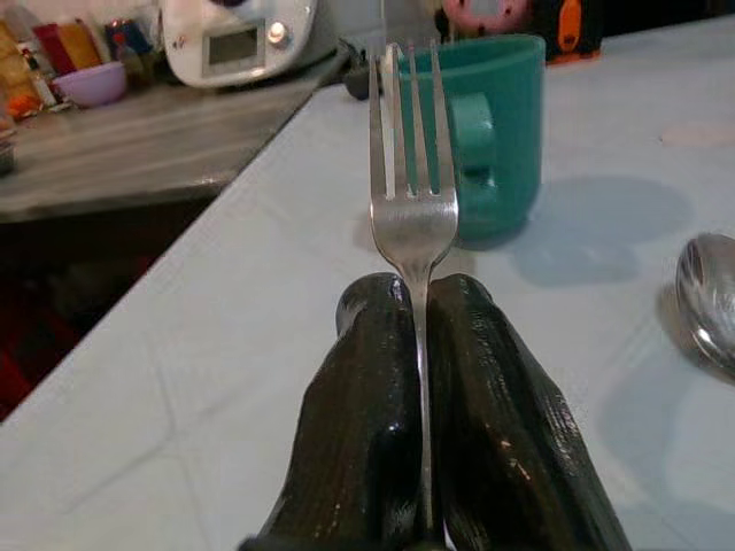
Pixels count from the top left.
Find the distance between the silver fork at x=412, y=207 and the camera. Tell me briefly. Maybe 120 mm.
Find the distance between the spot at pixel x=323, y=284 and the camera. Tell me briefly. Maybe 252 mm.
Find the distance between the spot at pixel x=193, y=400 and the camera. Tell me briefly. Maybe 196 mm.
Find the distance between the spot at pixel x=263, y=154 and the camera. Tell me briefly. Maybe 480 mm.
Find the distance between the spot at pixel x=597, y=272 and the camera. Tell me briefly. Maybe 216 mm.
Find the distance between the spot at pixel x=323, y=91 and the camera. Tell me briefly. Maybe 689 mm.
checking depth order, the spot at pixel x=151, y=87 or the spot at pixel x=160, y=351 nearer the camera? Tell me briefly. The spot at pixel x=160, y=351, it seems.
